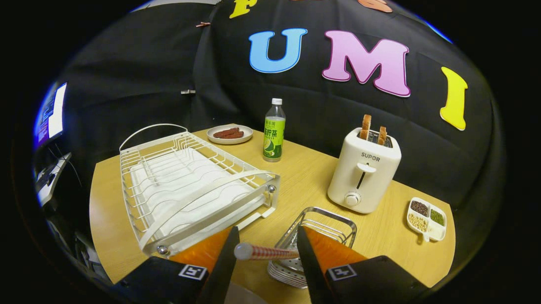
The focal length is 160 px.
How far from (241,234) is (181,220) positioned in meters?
0.115

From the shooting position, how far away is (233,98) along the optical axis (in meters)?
0.862

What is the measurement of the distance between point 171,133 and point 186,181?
2.550 feet

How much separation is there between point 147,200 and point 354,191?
0.431m

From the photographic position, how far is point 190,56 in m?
0.800

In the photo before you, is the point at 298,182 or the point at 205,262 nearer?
the point at 205,262

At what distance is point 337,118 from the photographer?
58.6 centimetres

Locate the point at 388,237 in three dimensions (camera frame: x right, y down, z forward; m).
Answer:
(0.237, 0.189, 0.212)

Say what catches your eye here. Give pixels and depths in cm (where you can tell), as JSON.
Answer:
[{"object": "green drink bottle", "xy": [274, 131], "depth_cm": 44.0}, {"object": "metal wire basket", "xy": [330, 223]}, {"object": "white dish rack", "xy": [189, 188], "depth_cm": 32.8}, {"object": "white toaster", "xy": [365, 176], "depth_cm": 25.4}, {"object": "spoon handle", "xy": [268, 252]}]

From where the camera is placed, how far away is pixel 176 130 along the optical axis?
3.143 ft

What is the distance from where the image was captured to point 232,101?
87.7 centimetres

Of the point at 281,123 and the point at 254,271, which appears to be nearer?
the point at 254,271

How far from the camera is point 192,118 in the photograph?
0.998 meters

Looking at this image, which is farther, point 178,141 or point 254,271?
point 178,141

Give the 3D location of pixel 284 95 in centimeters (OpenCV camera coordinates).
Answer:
(5.9, -28.9, 68.4)

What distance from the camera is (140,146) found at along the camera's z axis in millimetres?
365

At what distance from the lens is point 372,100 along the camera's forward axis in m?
0.485

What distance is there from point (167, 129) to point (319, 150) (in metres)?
0.926
